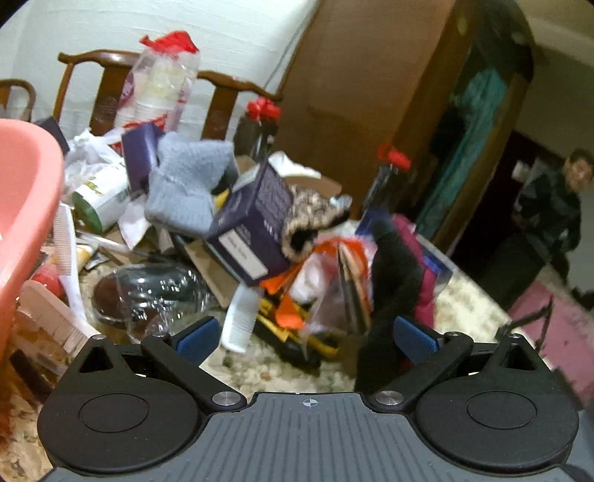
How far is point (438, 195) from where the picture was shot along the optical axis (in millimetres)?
1113

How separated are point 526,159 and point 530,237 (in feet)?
7.065

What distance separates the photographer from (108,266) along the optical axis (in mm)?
206

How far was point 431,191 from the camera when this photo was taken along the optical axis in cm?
109.0

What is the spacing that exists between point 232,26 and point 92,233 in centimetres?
124.7

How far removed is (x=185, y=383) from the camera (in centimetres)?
6.4

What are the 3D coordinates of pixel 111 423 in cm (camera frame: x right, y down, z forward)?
(-4.4, 3.9, 4.1)

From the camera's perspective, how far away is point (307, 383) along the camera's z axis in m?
0.199

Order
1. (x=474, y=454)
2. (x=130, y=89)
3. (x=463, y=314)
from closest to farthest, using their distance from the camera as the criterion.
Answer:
1. (x=474, y=454)
2. (x=130, y=89)
3. (x=463, y=314)

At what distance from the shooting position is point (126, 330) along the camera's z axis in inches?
5.73

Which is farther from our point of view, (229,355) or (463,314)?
(463,314)

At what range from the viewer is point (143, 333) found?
0.475 ft

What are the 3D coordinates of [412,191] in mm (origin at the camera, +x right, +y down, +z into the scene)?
(371, -212, 922)

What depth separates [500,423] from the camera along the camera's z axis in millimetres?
42

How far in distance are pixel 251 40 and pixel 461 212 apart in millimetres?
1341

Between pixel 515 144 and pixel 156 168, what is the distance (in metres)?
3.568

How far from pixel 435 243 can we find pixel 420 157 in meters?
0.602

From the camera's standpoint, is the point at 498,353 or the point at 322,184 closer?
the point at 498,353

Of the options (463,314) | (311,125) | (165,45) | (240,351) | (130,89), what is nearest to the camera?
(240,351)

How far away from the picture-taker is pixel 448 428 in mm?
45

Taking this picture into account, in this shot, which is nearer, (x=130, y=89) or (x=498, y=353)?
(x=498, y=353)

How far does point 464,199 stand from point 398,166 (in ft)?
2.885

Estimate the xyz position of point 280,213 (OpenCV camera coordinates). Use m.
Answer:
(-0.024, -0.032, 0.235)
